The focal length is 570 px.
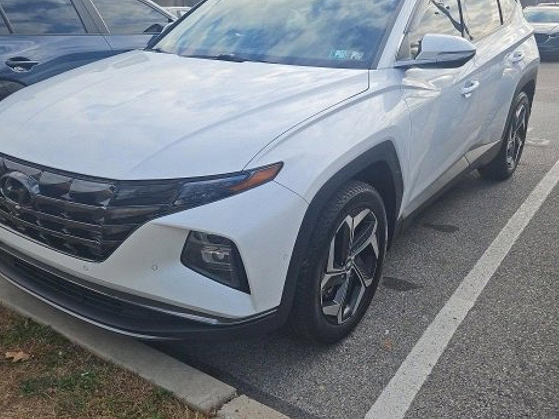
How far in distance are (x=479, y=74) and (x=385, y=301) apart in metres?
1.77

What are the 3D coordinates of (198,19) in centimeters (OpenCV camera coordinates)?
(-54, -127, 380)

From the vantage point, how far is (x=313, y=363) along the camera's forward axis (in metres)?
2.63

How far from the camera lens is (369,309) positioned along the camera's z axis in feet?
10.1

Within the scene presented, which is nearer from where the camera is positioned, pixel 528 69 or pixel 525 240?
pixel 525 240

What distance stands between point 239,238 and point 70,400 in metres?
1.00

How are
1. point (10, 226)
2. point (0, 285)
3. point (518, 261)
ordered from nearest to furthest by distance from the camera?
point (10, 226) → point (0, 285) → point (518, 261)

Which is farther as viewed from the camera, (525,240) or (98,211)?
(525,240)

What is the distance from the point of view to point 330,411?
7.66 feet

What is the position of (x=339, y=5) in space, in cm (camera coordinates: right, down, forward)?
(35, -118, 323)

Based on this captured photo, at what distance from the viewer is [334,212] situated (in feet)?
7.81

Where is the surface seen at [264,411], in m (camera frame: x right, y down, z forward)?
(-0.06, 0.79, 2.21)

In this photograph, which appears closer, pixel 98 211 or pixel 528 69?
pixel 98 211

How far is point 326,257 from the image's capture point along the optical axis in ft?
7.94

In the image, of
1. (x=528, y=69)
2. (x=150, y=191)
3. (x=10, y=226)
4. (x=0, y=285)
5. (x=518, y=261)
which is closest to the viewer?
(x=150, y=191)

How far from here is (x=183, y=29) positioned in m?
3.80

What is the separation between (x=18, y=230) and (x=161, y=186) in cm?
81

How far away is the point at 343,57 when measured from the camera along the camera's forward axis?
9.61ft

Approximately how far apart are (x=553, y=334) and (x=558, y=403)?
56 centimetres

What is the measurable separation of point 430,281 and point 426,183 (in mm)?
593

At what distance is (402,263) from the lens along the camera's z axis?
360cm

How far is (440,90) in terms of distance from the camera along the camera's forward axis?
3251 mm

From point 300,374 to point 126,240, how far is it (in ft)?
3.35
